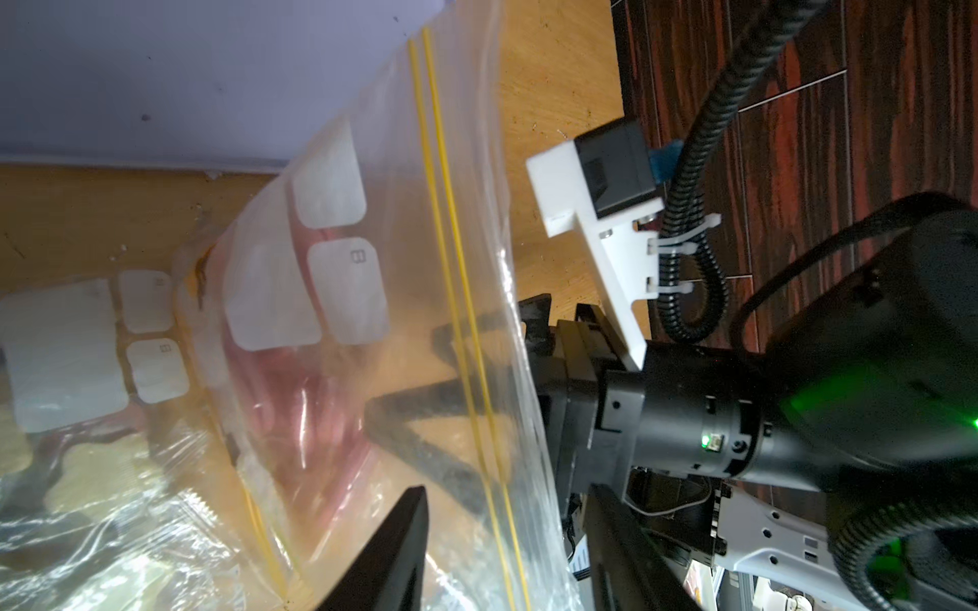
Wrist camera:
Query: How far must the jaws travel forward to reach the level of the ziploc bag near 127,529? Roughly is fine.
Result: approx. 3 cm
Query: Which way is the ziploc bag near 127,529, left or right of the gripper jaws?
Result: left
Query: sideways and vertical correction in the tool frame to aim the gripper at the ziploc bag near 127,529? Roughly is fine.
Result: left: 16 cm, down: 6 cm
